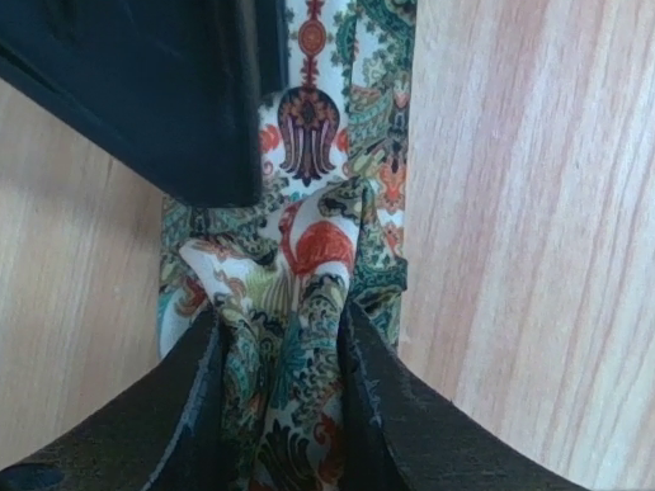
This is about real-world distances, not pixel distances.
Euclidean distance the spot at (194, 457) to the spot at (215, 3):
5 cm
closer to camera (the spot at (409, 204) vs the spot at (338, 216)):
the spot at (338, 216)
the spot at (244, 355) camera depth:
13 cm
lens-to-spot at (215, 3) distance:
10 cm
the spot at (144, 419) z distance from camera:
9 cm
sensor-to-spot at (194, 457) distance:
10 cm
